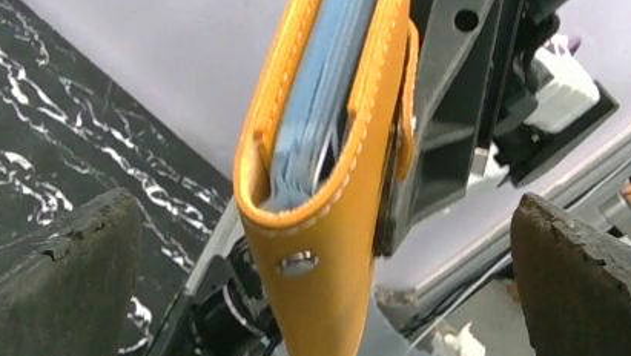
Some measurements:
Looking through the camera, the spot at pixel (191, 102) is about 0.837 meters away.
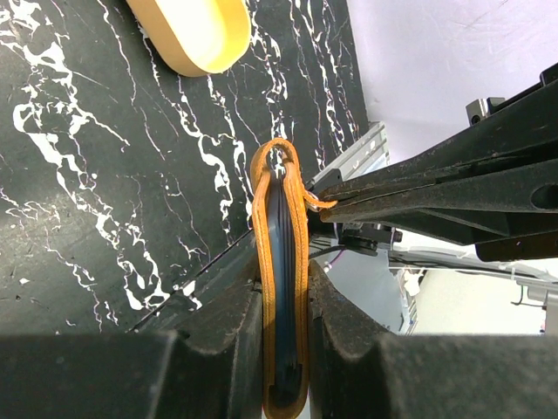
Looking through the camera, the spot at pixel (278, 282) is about 0.108 meters away.
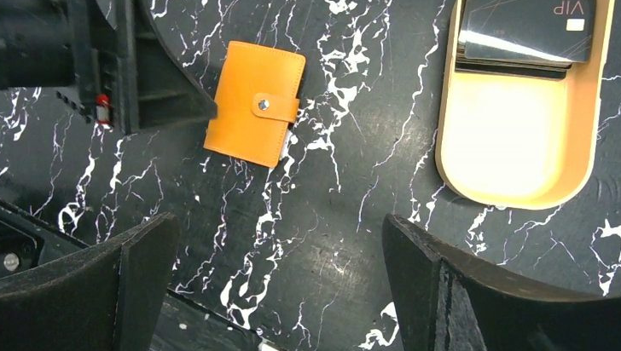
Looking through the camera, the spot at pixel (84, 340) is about 0.079 meters away.
